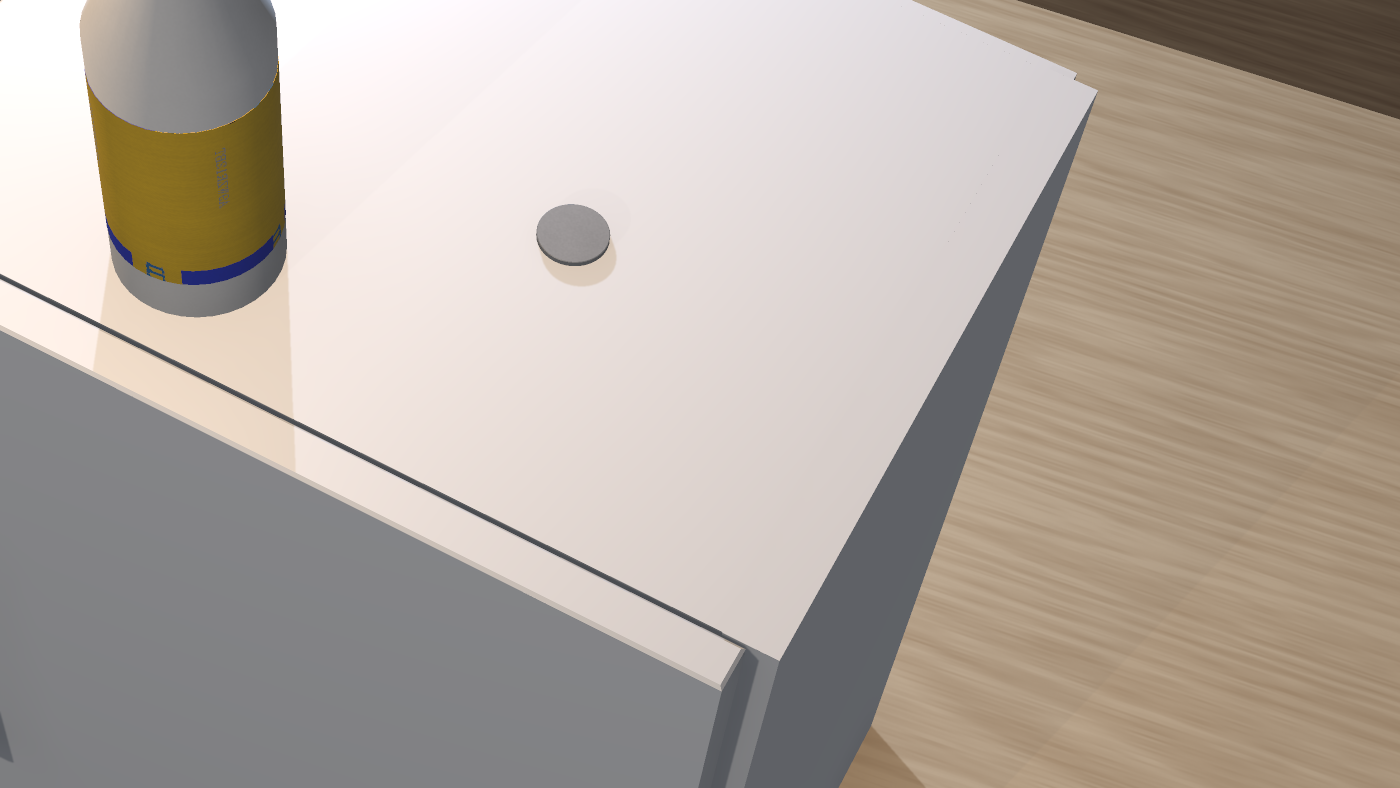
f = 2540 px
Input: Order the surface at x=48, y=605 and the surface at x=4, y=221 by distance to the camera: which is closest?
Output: surface at x=4, y=221
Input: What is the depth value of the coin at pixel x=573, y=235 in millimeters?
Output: 719
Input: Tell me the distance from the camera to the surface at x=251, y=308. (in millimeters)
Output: 696
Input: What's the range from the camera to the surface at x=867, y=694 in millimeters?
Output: 1015
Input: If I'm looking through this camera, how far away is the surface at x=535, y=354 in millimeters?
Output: 698
